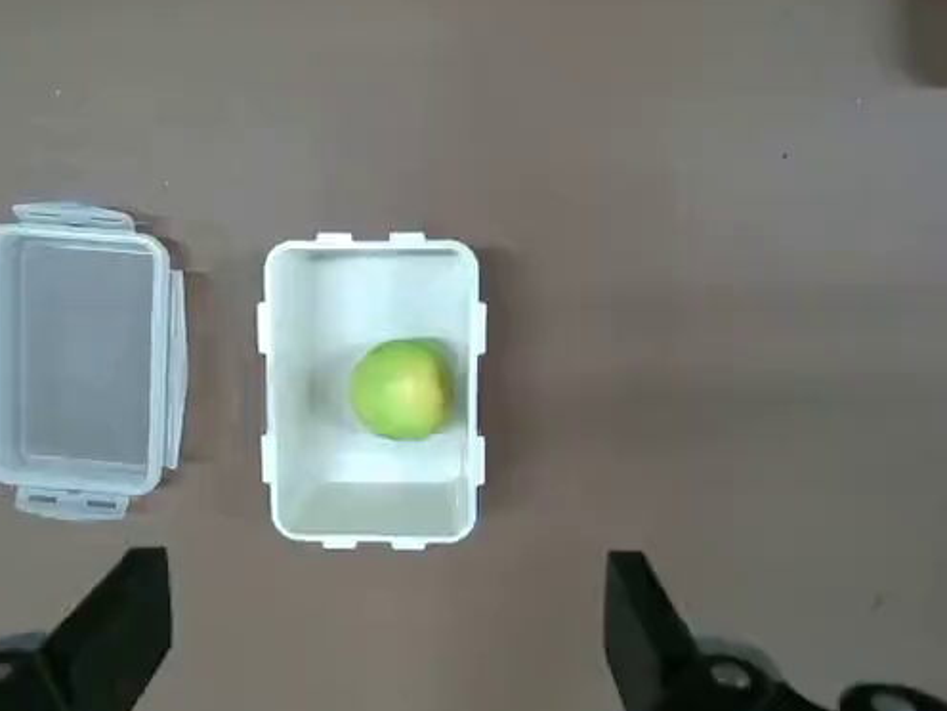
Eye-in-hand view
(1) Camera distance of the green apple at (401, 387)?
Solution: 56.0 cm
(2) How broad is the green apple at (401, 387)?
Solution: 8.4 cm
